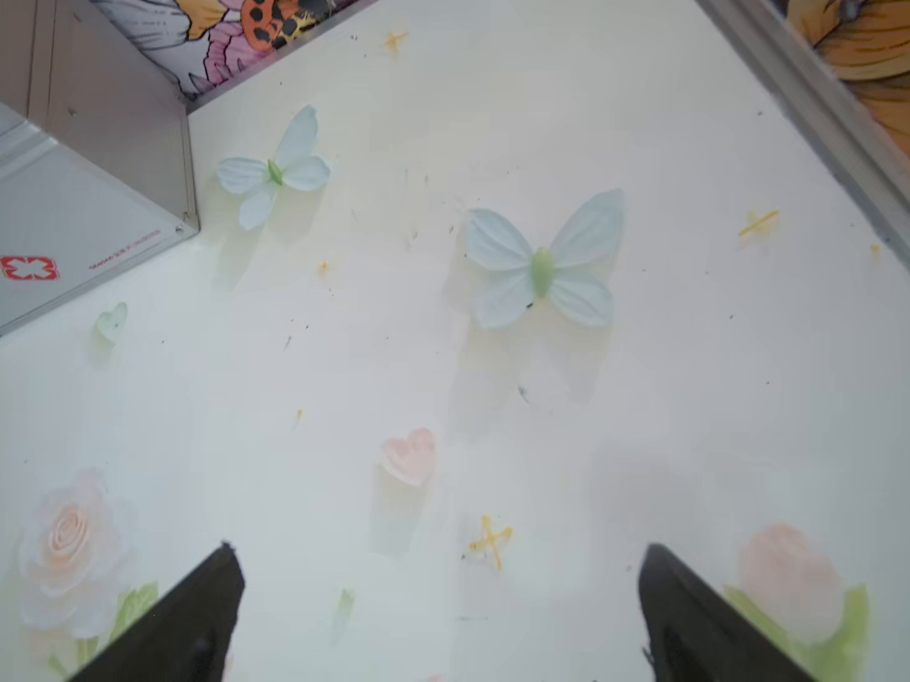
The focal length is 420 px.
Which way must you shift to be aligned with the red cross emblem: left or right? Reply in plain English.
Confirmed: left.
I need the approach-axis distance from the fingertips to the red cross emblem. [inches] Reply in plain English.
10.2 inches in the pointing direction.
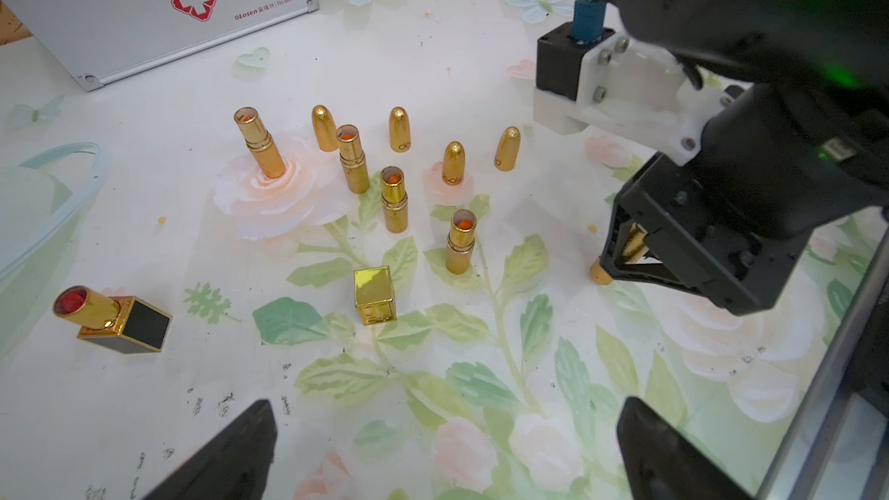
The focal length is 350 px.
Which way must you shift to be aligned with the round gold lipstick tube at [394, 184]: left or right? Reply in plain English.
Confirmed: left.
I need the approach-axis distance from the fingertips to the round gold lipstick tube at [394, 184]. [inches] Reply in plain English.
6.4 inches in the pointing direction.
